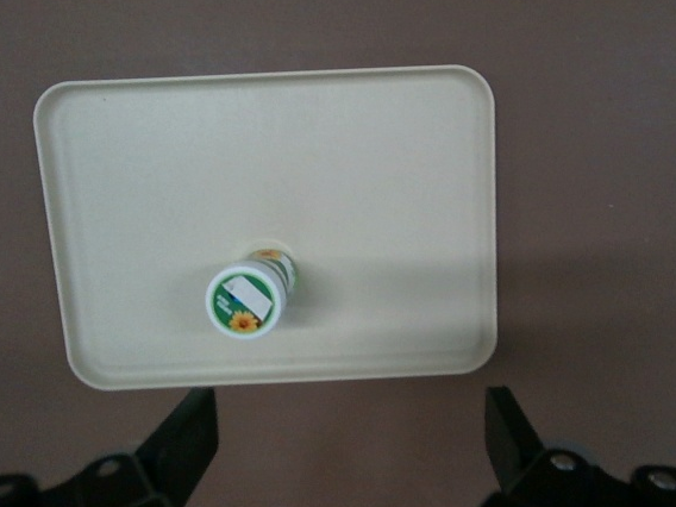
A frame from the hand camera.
Report the longest visible dimension of the tray.
38.4 centimetres
So how far away from us is the tray in this picture?
39.6 centimetres
need width of the tray
27.3 centimetres
